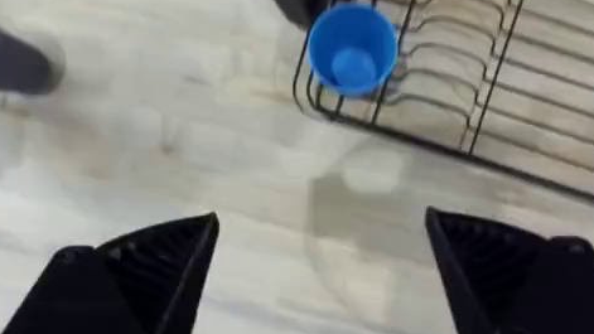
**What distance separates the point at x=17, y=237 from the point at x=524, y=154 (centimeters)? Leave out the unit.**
58

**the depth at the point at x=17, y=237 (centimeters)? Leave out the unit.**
55

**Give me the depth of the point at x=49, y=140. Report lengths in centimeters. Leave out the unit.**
54

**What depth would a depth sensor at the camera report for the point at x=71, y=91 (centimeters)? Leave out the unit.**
54

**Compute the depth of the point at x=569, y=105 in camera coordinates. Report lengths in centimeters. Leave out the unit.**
49

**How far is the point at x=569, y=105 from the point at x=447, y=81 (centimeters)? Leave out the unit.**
13

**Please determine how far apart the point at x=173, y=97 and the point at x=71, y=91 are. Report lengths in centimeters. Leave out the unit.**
12

